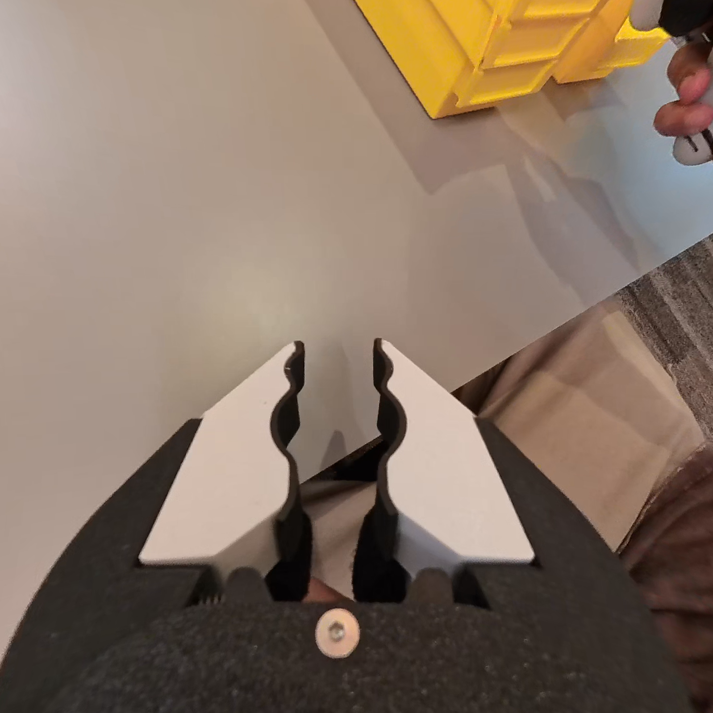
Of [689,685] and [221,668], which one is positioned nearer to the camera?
[221,668]

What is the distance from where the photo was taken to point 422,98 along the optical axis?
0.987ft

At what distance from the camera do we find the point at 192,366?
0.18 m

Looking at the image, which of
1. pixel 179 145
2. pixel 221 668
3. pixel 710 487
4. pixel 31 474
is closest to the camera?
pixel 221 668

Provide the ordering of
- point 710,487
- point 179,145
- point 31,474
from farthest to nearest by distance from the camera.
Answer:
point 710,487
point 179,145
point 31,474

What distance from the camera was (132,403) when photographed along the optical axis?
0.17 metres

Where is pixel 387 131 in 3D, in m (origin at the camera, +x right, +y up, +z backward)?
(0.023, 0.166, -0.285)

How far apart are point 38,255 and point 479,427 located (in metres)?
0.22

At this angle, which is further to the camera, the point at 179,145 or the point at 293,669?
the point at 179,145

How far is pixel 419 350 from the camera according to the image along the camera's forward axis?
0.752ft

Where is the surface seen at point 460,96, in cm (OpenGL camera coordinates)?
(7.5, 18.6, -27.9)

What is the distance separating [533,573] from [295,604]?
0.04 metres

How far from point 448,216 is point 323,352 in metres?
0.15

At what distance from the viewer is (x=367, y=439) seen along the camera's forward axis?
0.649 feet

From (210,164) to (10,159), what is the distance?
0.323 feet

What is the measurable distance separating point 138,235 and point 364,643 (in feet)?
0.71

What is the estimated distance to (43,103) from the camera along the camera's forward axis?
204 mm

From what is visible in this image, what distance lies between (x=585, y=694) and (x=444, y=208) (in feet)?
0.92

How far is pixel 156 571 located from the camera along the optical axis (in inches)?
2.25

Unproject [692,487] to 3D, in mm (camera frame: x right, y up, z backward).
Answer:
(277, -110, -300)

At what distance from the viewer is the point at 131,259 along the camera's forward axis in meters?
0.19

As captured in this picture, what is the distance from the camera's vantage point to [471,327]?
9.77 inches

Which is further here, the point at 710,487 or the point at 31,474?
the point at 710,487
